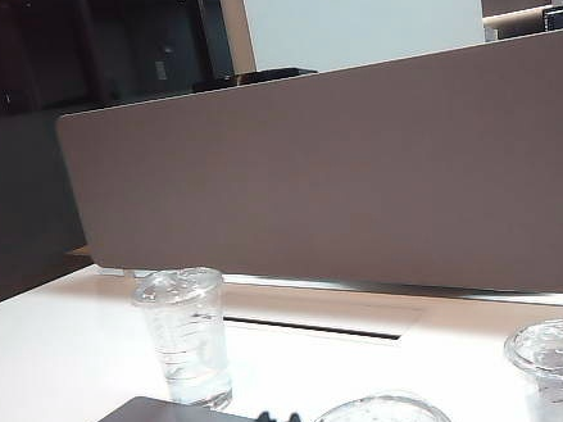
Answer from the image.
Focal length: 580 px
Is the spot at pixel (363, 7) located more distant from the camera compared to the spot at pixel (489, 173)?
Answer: yes
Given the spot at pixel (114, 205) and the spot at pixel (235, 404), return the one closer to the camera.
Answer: spot at pixel (235, 404)
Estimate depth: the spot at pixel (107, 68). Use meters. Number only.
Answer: 3.914
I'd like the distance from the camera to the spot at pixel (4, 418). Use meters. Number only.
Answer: 0.735
